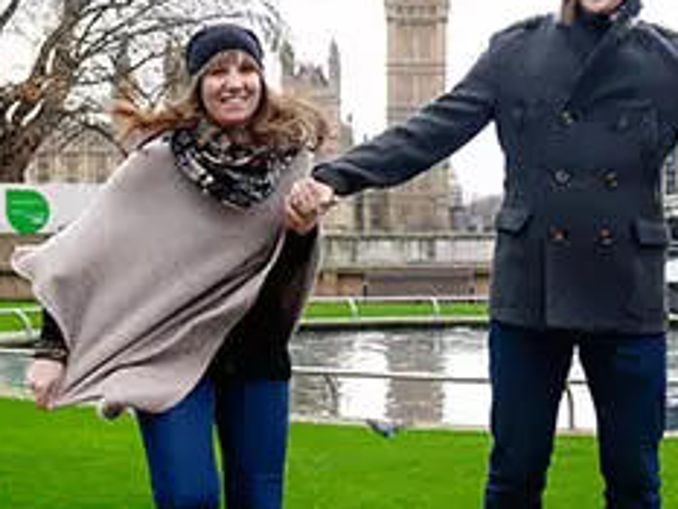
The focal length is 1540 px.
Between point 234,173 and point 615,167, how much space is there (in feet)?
3.24

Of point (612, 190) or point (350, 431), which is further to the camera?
point (350, 431)

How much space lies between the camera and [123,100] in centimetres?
423

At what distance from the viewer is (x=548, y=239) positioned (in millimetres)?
3979

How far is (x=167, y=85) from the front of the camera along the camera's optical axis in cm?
3241

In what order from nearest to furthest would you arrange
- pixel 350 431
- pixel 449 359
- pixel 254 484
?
pixel 254 484 → pixel 350 431 → pixel 449 359

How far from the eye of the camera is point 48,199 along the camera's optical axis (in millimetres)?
32633

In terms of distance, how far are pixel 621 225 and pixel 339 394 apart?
30.3 feet

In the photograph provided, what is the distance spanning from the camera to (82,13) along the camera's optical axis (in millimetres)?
34856

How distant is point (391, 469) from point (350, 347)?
1021cm

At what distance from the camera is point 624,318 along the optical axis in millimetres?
3911

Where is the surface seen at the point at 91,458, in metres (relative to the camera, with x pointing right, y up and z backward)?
(-1.35, -1.12, -8.50)

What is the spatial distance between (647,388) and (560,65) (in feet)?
2.91

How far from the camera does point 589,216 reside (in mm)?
3967

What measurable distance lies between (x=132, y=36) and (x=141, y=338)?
31.7m

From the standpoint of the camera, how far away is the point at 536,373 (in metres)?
4.06

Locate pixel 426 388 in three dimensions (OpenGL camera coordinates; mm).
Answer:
(763, -1166, -13402)

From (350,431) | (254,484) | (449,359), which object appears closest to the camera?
(254,484)

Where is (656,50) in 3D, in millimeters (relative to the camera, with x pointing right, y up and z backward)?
(846, 543, -4100)

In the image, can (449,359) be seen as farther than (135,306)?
Yes

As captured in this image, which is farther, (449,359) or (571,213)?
(449,359)

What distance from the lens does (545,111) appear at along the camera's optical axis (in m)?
4.09

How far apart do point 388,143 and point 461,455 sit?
15.3 ft
